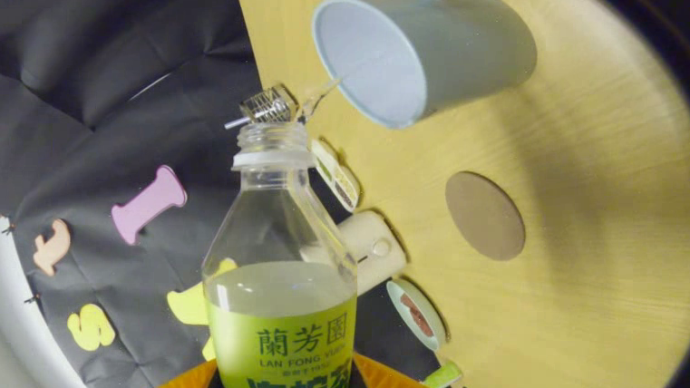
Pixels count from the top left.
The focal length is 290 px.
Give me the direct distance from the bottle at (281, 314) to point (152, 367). Around 1004 mm.
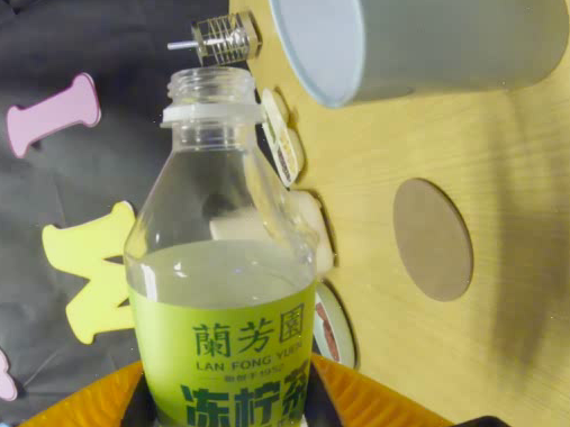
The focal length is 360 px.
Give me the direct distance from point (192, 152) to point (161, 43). Around 757 mm.
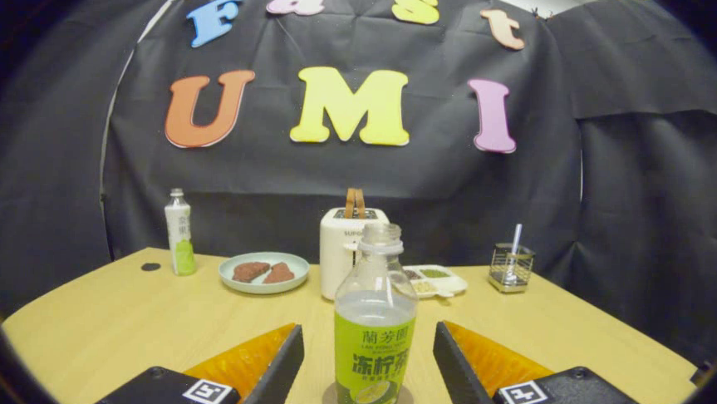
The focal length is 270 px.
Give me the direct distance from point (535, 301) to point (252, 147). Around 803 mm.
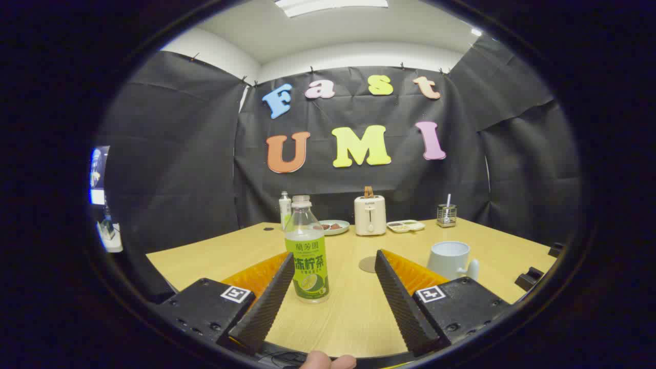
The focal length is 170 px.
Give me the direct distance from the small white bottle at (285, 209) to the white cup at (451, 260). Around 657 mm.
